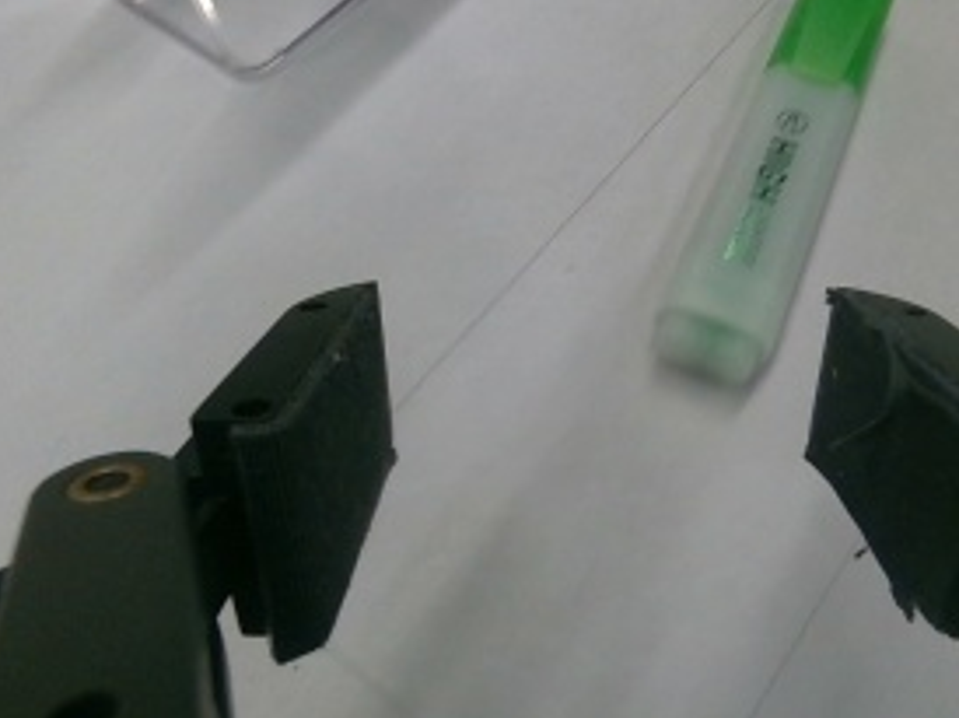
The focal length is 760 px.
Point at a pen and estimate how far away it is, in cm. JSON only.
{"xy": [771, 187], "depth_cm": 16.7}
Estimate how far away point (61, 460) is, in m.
0.16
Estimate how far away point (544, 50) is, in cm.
20.1
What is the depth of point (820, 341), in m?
0.17
